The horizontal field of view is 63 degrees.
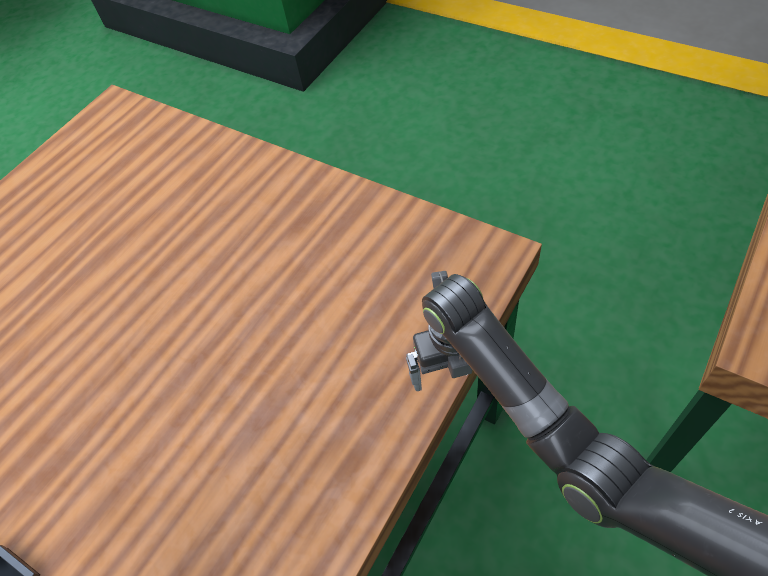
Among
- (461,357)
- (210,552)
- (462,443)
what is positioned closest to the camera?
(461,357)

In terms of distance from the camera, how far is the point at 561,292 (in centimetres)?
234.6

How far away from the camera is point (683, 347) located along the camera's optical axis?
2.17 metres

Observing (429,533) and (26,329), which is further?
(429,533)

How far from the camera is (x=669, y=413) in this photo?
204.9 centimetres

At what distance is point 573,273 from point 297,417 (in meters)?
1.51

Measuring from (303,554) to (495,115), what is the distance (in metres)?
2.33

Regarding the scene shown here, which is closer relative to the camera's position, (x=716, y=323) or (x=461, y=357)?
(x=461, y=357)

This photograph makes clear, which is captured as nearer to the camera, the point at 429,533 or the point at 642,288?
the point at 429,533

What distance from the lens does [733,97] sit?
111.22 inches

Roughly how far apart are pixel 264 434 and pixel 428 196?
5.509 ft

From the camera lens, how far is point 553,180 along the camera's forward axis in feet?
8.72

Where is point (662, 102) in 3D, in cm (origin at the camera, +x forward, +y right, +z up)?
(285.3, 127.1, 84.7)

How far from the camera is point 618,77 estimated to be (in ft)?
9.76

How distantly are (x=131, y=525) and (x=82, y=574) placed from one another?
0.11m

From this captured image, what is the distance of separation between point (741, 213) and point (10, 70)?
12.402ft

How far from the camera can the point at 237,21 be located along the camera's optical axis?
3.19 metres

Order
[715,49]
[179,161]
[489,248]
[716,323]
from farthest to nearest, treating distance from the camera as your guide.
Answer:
[715,49] → [716,323] → [179,161] → [489,248]

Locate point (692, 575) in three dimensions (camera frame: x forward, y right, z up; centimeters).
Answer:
(178.2, 87.9, -82.0)

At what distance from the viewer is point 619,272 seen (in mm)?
2370

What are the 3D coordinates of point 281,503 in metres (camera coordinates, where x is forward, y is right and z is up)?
(1.123, -0.184, -0.387)

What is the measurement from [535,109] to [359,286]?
1.91m

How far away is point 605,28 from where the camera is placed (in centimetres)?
317.3
